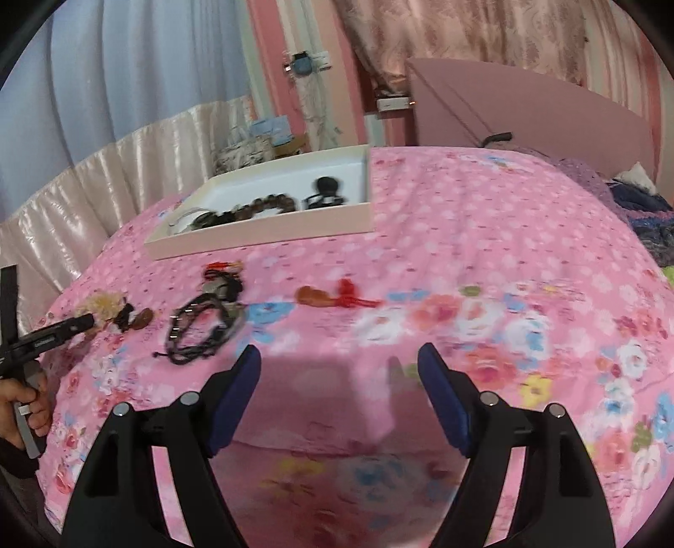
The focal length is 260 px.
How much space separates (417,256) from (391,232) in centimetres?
4.9

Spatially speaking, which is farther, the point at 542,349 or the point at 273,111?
the point at 273,111

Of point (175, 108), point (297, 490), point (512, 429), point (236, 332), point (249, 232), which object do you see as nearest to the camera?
point (512, 429)

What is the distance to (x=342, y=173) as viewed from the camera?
40.6cm

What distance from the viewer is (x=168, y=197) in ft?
1.927

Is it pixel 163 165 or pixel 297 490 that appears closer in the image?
pixel 297 490

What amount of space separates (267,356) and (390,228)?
0.181 metres

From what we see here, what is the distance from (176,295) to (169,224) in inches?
6.49

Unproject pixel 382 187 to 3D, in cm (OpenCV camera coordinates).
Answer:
(6.4, -12.6, 34.7)

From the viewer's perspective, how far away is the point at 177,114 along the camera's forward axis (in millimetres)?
604

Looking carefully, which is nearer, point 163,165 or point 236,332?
point 236,332

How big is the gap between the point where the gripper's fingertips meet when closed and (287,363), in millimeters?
62

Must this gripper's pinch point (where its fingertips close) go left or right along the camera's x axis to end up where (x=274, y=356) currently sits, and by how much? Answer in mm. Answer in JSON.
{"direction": "left", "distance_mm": 47}

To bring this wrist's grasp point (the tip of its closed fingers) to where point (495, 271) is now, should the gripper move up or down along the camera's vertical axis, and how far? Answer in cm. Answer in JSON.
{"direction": "up", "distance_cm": 4.2}

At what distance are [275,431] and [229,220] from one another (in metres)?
0.282

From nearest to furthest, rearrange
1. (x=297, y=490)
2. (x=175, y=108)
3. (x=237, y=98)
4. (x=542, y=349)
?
1. (x=297, y=490)
2. (x=542, y=349)
3. (x=175, y=108)
4. (x=237, y=98)

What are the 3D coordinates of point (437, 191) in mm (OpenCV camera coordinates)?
(133, -114, 312)

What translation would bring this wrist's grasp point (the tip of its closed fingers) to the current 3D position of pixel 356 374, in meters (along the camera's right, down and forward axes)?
(0.011, 0.025, 0.029)

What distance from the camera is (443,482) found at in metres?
0.096

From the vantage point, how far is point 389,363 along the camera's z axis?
161mm

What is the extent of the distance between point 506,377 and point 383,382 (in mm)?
81

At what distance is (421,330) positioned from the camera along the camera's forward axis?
0.174 m

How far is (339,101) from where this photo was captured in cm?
106.6

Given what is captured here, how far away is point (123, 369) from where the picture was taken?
0.186m

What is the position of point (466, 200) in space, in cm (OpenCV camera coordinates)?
(16.0, -9.5, 28.5)

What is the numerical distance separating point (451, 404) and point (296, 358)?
0.400 ft

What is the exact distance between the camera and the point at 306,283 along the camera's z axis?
9.30 inches
